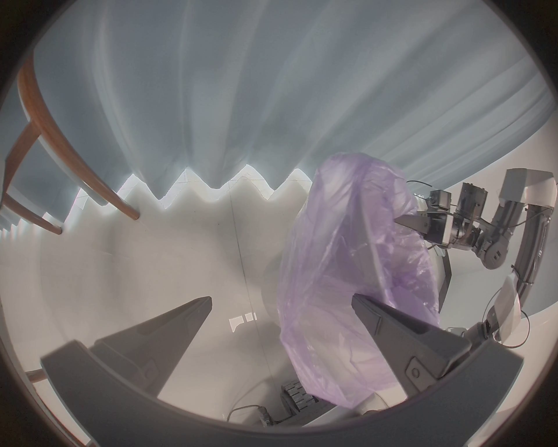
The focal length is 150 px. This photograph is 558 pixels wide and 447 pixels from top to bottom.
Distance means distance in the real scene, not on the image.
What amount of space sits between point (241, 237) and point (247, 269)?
0.335 feet

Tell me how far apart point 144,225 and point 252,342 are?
47.2cm

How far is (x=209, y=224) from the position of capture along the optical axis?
44.6 cm

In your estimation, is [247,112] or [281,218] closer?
[247,112]

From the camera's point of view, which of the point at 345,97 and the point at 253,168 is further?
the point at 253,168

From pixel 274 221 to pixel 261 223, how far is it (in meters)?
0.05

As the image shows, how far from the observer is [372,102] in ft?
0.99

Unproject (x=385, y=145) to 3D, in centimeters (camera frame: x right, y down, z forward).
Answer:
(41.0, -30.2, 46.4)

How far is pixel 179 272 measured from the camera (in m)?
0.37

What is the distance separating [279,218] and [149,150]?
43.8cm

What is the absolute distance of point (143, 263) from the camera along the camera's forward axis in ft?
1.09

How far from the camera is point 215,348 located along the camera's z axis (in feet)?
1.08

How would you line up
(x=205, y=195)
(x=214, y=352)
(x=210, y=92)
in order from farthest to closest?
(x=205, y=195) > (x=214, y=352) > (x=210, y=92)

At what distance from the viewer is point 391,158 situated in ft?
1.72

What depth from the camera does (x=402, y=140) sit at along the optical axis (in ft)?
1.37

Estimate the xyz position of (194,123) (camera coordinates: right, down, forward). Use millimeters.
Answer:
(-181, -216, 264)

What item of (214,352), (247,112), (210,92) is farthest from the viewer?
(214,352)

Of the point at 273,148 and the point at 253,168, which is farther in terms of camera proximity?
the point at 253,168

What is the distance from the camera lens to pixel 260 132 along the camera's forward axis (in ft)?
1.28

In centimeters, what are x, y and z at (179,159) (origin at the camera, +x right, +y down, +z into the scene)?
(-28.4, -18.3, 36.5)

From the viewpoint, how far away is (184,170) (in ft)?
1.52

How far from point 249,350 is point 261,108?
64.2 cm

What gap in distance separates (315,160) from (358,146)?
18.0cm
